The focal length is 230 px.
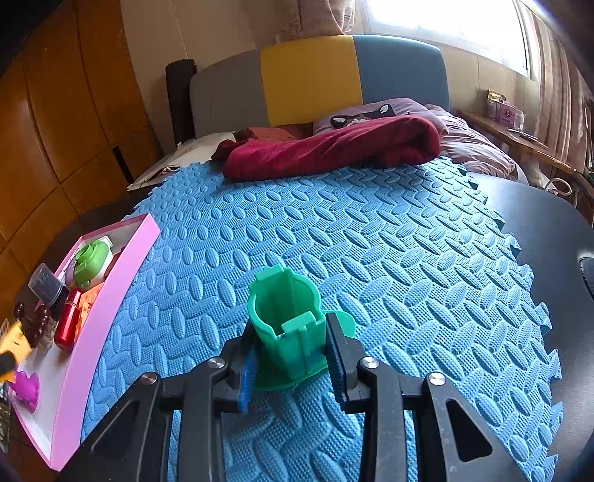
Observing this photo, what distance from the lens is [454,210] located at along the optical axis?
19.9 centimetres

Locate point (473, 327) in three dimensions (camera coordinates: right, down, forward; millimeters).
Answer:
(122, 46, 112)

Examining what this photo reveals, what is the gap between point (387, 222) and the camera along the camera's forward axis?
19.8 cm

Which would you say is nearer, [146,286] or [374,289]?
[374,289]

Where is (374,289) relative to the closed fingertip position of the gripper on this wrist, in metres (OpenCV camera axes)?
(0.056, -0.016, 0.021)

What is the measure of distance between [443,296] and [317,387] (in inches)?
4.20

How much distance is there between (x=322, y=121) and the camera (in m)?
0.68

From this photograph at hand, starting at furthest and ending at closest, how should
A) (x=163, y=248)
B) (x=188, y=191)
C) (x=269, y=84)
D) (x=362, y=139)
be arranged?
(x=269, y=84), (x=188, y=191), (x=362, y=139), (x=163, y=248)

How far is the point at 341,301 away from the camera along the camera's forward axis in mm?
148

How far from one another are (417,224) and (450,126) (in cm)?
46.5

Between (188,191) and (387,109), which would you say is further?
(387,109)

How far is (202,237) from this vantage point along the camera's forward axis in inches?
8.90

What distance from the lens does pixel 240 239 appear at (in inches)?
8.37

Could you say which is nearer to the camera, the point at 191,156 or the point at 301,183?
the point at 301,183

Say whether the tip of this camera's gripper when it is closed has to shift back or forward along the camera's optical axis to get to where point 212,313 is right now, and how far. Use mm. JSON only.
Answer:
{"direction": "forward", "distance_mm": 27}

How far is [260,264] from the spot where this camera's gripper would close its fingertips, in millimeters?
69

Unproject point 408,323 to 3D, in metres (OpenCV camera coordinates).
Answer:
(0.074, 0.041, 0.127)

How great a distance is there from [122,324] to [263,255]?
0.15 m

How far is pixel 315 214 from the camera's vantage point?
222 mm

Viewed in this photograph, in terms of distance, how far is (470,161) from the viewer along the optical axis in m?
0.33

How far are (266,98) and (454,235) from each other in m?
0.88

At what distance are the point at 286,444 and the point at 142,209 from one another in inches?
15.56

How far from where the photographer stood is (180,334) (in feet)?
0.48

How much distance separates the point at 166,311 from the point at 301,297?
12.6cm

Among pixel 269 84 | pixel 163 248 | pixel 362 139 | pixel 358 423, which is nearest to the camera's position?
pixel 358 423

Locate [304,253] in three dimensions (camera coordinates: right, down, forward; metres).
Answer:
(0.010, -0.005, 0.186)

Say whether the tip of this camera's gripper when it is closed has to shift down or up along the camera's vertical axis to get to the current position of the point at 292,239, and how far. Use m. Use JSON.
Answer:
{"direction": "up", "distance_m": 0.053}
